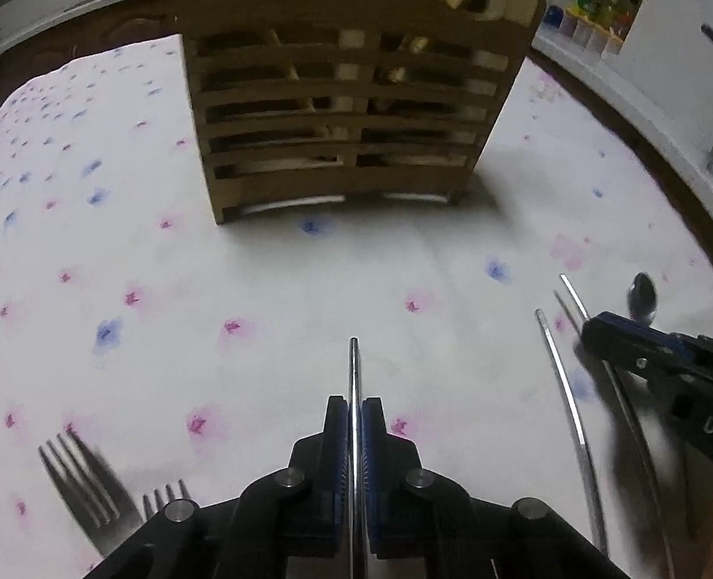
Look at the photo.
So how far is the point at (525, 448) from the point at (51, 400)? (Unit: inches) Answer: 7.4
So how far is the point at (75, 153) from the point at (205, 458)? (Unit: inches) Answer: 9.4
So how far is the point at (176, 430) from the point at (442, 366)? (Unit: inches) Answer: 3.9
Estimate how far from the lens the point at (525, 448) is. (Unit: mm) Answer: 116
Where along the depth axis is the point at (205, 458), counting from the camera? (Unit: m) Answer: 0.102
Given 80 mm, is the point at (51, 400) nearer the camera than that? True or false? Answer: False.
